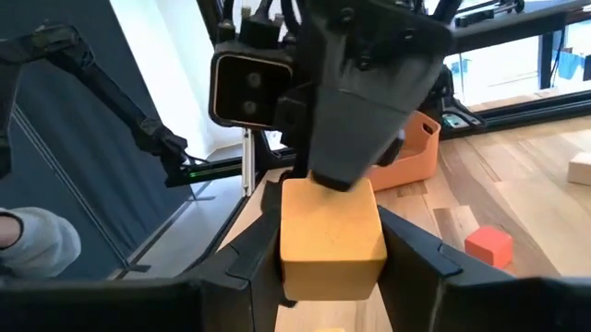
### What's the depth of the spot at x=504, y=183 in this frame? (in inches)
16.2 in

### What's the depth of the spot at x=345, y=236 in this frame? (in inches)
3.3 in

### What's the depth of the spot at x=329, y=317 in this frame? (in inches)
11.7 in

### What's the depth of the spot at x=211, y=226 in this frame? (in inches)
91.6 in

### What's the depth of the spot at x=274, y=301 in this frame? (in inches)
3.4 in

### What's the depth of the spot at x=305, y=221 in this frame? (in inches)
3.4 in

